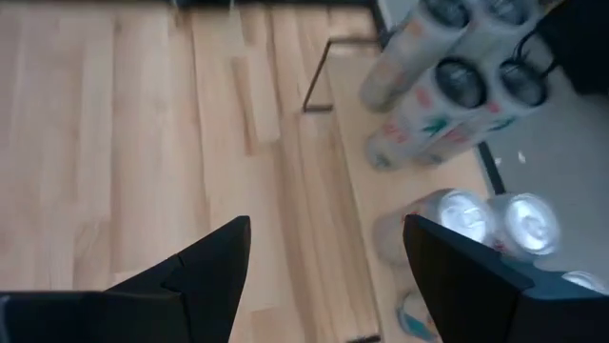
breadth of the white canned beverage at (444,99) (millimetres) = 53
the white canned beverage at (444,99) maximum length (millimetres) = 153
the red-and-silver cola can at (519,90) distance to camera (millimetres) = 283
